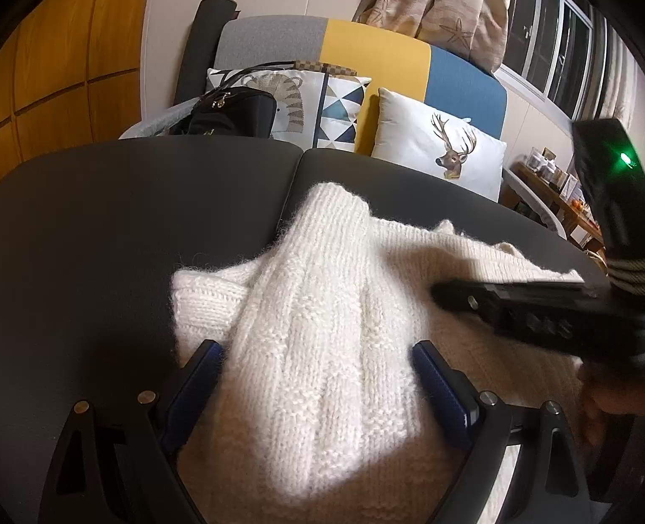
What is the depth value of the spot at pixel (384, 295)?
12.4 centimeters.
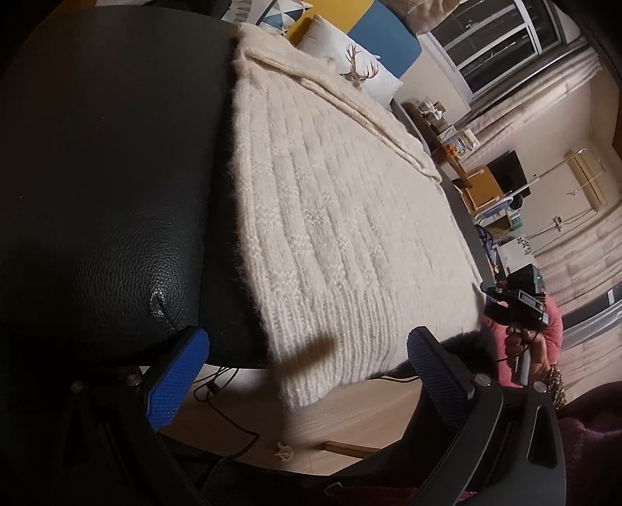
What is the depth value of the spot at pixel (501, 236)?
217.4 centimeters.
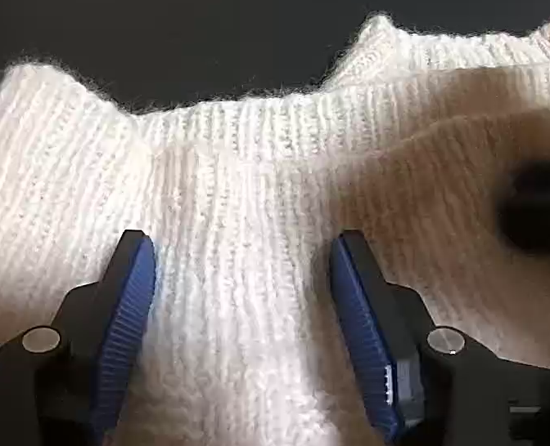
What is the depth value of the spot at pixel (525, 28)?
18.9 centimeters.
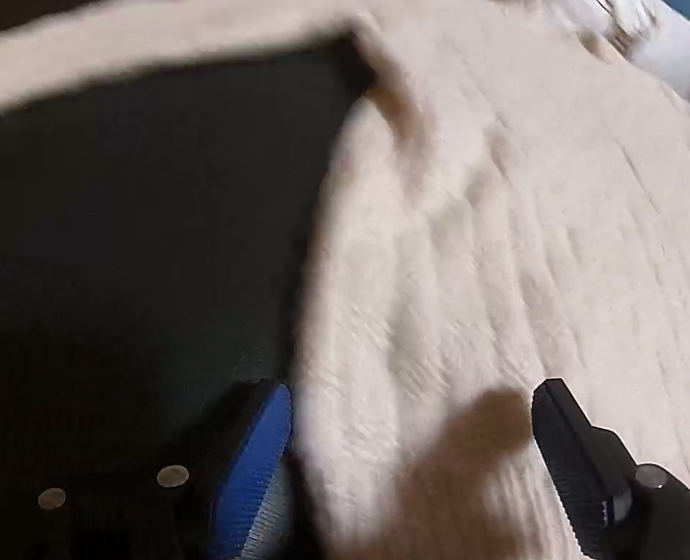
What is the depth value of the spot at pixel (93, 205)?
15.6 centimeters.
